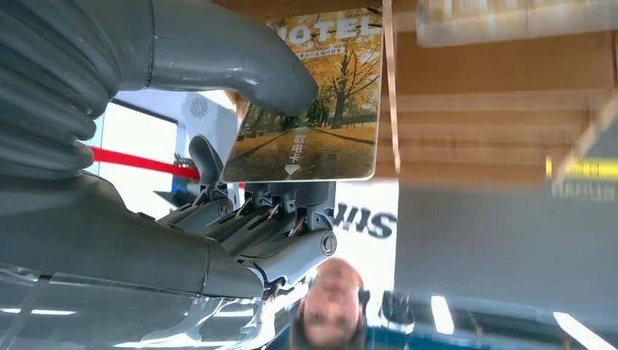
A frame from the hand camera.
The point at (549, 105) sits 17.8 cm from the camera.
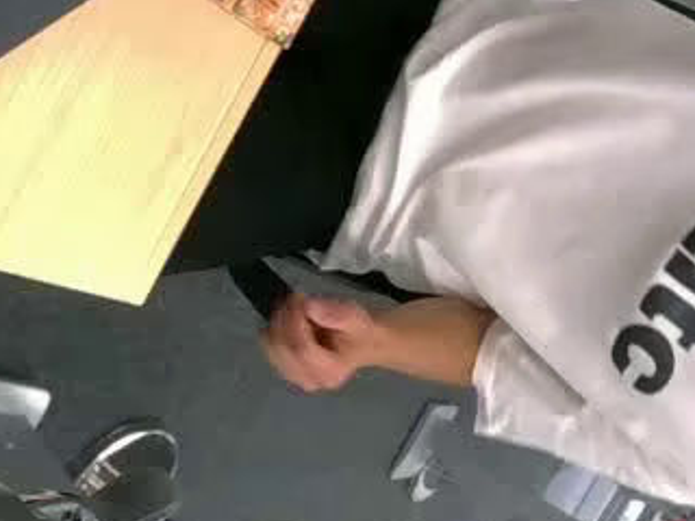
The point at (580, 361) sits 79.3 cm from the camera.
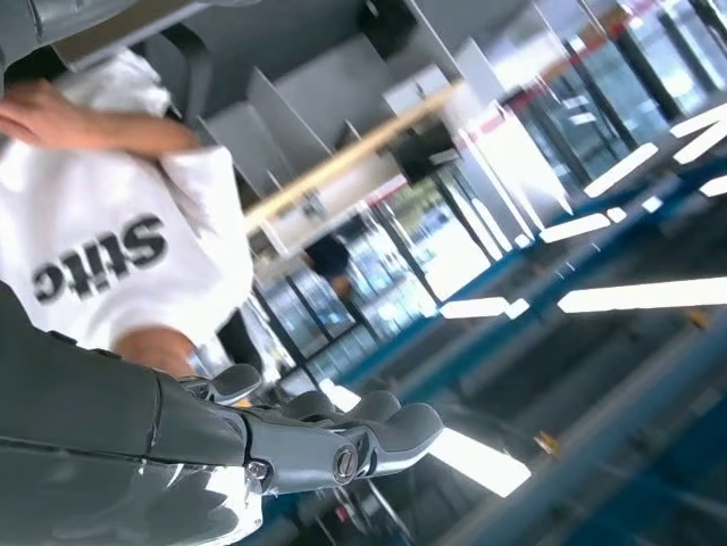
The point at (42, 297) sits 79.0 cm from the camera.
